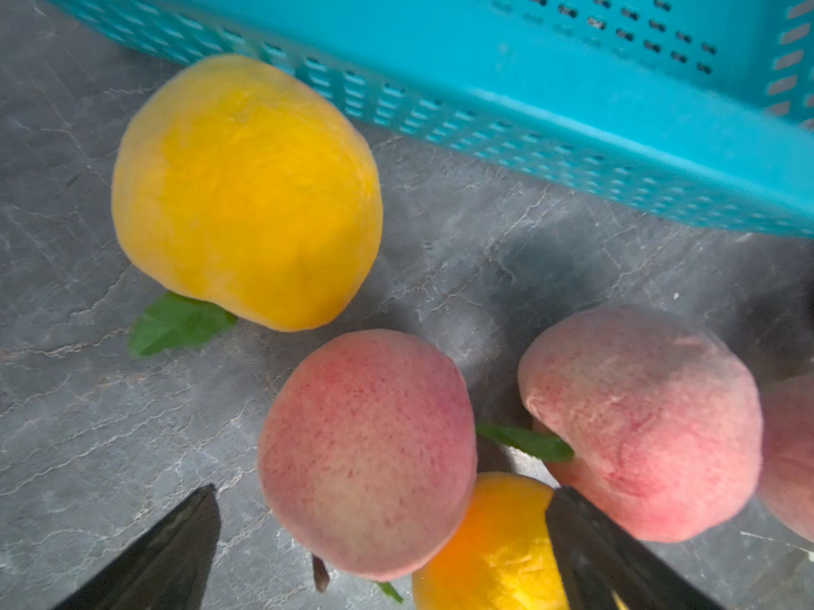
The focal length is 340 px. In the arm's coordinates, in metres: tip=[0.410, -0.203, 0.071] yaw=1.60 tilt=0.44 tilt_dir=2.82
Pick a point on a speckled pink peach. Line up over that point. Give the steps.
Speckled pink peach: pixel (367, 454)
Spot straight below the gripper: (381, 502)
Gap right in the picture ≈ -0.005 m
Gap up in the picture ≈ 0.016 m
Picture right, in the arm's axes = (cos(yaw), sin(yaw)) = (cos(1.60), sin(1.60)) = (-0.029, 1.000)
Picture up, in the arm's axes = (-sin(yaw), cos(yaw)) = (-1.000, -0.029)
Move = gap right × picture right + gap up × picture up = -0.005 × (-0.029, 1.000) + 0.016 × (-1.000, -0.029) = (-0.016, -0.005) m
Goal = tip + move = (0.410, -0.203) + (-0.016, -0.005) = (0.394, -0.208) m
Distance to move = √((-0.016)² + (-0.005)²) = 0.017 m
Lined up before moving (within 0.02 m)? 0.017 < 0.02, so yes
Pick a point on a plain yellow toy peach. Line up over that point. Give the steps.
Plain yellow toy peach: pixel (245, 189)
Spot straight below the gripper: (381, 502)
Gap right in the picture ≈ -0.033 m
Gap up in the picture ≈ 0.077 m
Picture right, in the arm's axes = (cos(yaw), sin(yaw)) = (cos(1.60), sin(1.60)) = (-0.029, 1.000)
Picture up, in the arm's axes = (-sin(yaw), cos(yaw)) = (-1.000, -0.029)
Move = gap right × picture right + gap up × picture up = -0.033 × (-0.029, 1.000) + 0.077 × (-1.000, -0.029) = (-0.076, -0.035) m
Goal = tip + move = (0.410, -0.203) + (-0.076, -0.035) = (0.334, -0.238) m
Distance to move = √((-0.076)² + (-0.035)²) = 0.084 m
Lined up before moving (within 0.02 m)? 0.084 ≥ 0.02, so no
